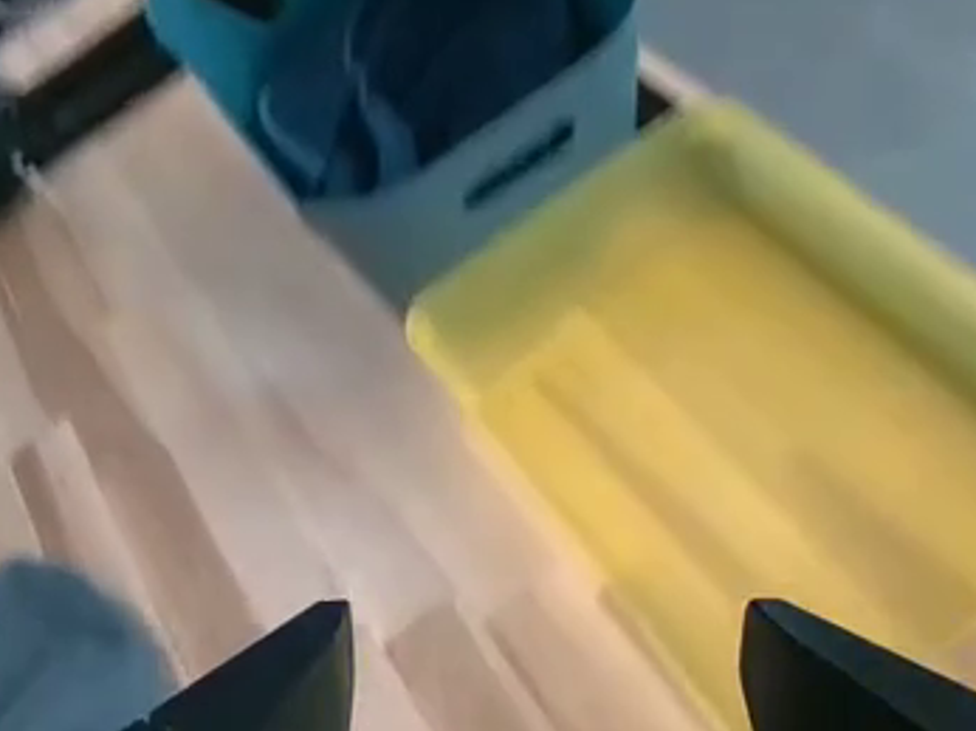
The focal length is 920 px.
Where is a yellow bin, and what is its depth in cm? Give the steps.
Pixel: (799, 450)
Edge pixels: (581, 556), (964, 263)
Size in the image = sqrt((964 - 581)**2 + (556 - 263)**2) = 482 px
True size ~ 20.3 cm
Depth = focal length * true size / size in the image = 920 * 20.3 / 482 = 38.7 cm
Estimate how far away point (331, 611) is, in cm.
10.2
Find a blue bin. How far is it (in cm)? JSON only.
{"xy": [489, 167], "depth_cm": 40.2}
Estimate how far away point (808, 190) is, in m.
0.416
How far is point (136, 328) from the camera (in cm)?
57.6
